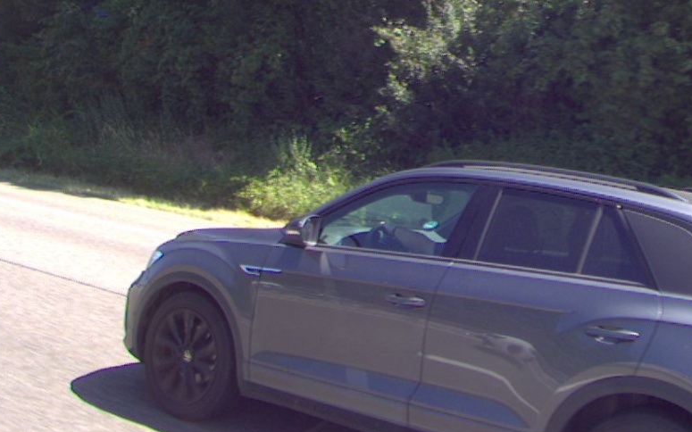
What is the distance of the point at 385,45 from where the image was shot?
70.8 feet

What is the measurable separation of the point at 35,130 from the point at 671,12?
1790 cm

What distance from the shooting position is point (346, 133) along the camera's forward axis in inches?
835

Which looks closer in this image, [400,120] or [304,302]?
[304,302]

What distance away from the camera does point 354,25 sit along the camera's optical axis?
69.3 ft

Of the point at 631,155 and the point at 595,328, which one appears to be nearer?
the point at 595,328

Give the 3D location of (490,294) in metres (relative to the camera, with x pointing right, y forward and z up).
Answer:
(0.62, 3.75, -0.32)

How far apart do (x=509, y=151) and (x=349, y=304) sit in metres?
14.3

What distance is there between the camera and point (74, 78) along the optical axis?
87.4 feet

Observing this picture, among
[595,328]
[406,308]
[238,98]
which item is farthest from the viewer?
[238,98]

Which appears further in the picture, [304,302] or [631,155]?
[631,155]

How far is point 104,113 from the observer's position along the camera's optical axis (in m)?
25.7

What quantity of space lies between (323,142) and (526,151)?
562 centimetres

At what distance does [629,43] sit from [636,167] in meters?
2.36

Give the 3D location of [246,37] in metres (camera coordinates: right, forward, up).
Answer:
(-2.57, 23.87, 4.62)

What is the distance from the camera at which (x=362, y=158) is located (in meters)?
20.0

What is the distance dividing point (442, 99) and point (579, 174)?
4.22 meters

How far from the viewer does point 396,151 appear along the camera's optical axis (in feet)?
67.0

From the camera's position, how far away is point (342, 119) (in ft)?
72.8

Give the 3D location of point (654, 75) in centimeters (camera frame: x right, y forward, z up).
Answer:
(596, 1635, 260)

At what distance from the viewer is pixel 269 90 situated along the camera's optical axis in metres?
23.3

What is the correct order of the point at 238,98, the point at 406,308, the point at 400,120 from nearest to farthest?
the point at 406,308, the point at 400,120, the point at 238,98

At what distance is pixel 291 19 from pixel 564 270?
19331 millimetres
